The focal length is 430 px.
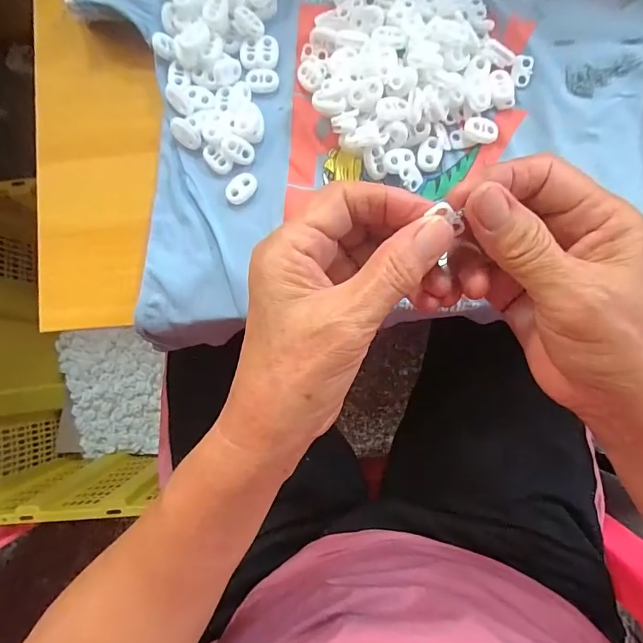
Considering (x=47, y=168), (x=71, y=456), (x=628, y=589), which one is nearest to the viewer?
(x=47, y=168)

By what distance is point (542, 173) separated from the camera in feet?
0.60

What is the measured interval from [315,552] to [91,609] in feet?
0.62

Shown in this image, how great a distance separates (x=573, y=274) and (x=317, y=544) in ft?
1.02

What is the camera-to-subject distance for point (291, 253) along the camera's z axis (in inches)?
7.12

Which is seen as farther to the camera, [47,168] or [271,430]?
[47,168]

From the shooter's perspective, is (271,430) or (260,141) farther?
(260,141)

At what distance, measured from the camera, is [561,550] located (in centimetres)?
35.6

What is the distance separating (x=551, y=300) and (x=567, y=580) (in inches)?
11.86

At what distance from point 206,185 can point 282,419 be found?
18.6 cm

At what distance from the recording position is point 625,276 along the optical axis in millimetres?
172

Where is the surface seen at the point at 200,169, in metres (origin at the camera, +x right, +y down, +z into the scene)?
(-0.083, -0.104, 0.294)

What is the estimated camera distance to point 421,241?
0.595ft

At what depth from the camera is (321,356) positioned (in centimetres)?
17.1

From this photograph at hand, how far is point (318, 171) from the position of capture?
0.946 ft

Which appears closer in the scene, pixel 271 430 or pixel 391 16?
pixel 271 430

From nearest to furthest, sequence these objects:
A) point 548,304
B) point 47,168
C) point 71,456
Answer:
point 548,304 < point 47,168 < point 71,456

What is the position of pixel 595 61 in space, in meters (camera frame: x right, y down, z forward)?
(0.178, -0.169, 0.280)

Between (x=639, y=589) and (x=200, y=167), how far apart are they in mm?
452

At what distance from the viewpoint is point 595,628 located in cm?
33.0

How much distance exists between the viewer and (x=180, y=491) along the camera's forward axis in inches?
7.94

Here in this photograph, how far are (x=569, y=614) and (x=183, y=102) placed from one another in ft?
1.52

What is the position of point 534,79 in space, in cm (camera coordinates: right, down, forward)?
(13.9, -15.8, 28.1)
